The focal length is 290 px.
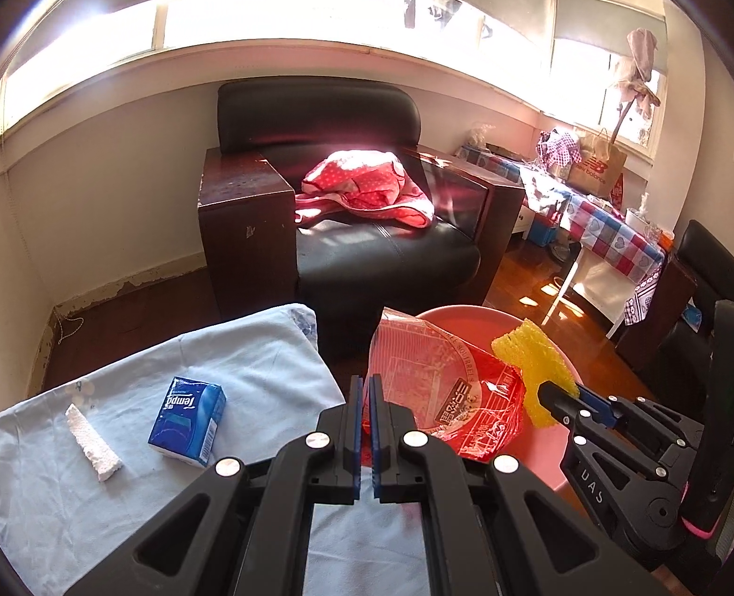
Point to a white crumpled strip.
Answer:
(91,440)

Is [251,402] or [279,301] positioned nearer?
[251,402]

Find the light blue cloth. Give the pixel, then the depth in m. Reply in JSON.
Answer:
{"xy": [256, 362], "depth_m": 0.271}

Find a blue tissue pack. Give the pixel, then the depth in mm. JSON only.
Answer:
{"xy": [188, 420], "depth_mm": 187}

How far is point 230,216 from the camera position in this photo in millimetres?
454

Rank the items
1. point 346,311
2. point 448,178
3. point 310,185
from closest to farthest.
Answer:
point 346,311
point 310,185
point 448,178

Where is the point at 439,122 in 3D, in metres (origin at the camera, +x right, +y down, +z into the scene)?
(0.394, -0.971, 1.349)

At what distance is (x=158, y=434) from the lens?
0.565 feet

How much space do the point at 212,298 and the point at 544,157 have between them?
180.8 centimetres

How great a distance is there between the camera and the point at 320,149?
0.904 meters

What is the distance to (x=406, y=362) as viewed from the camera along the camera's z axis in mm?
148

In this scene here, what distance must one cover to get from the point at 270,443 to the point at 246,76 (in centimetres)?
113.9

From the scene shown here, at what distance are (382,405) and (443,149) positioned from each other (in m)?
1.732

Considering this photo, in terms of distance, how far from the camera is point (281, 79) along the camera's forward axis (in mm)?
790

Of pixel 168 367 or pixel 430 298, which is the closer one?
pixel 168 367

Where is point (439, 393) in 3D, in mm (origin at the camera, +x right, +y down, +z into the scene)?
(36, 48, 137)

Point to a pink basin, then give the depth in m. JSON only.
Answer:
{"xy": [462, 317], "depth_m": 0.316}

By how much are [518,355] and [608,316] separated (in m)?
1.424

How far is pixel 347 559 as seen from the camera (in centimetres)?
14.3

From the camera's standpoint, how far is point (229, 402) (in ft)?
0.773

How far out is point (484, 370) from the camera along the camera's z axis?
14.5 cm
